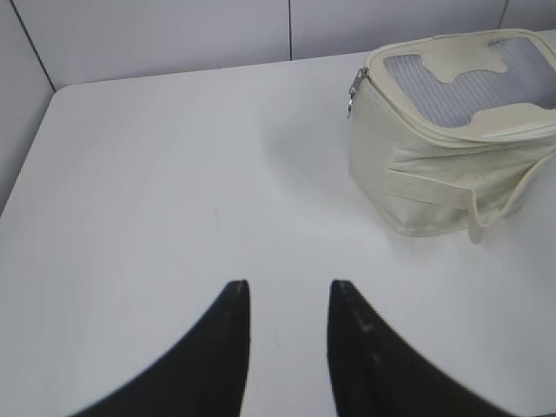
<question>left or right to line up w/ the bag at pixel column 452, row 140? Use a full sentence.</question>
<answer>From the hand's current position, the bag is to the right.</answer>
<question>Along the approach vector, what's the offset from the TCP to the bag? Use a full sentence.</question>
<answer>Along the tool axis, the bag sits beyond the tool tip by 242 millimeters.</answer>
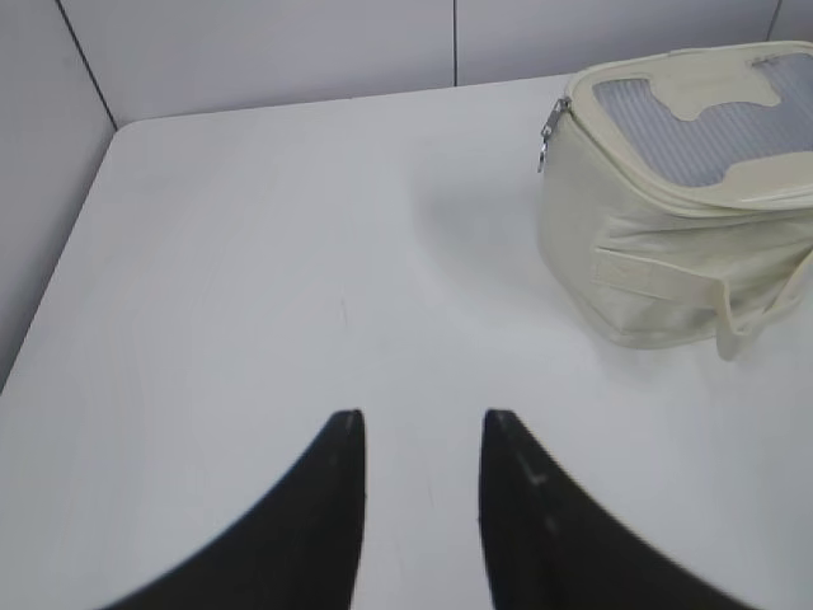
<question>left or right to line up w/ the bag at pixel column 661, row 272? Use a full sentence.</question>
<answer>From the hand's current position, the bag is to the right.</answer>
<question>Along the approach vector, what's the offset from the TCP to the bag? Use a full sentence.</question>
<answer>Along the tool axis, the bag sits beyond the tool tip by 265 millimeters.</answer>
